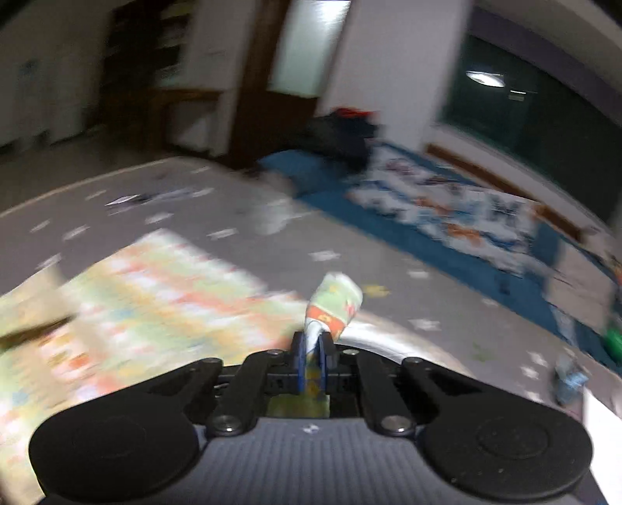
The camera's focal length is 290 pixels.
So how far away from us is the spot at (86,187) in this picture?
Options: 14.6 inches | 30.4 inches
14.6 inches
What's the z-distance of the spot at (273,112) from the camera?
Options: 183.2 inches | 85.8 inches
85.8 inches
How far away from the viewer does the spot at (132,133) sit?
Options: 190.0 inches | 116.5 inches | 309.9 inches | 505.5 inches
116.5 inches
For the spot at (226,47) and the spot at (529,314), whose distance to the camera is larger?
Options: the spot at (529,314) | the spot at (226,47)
the spot at (226,47)
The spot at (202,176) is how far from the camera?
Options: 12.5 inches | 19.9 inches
19.9 inches
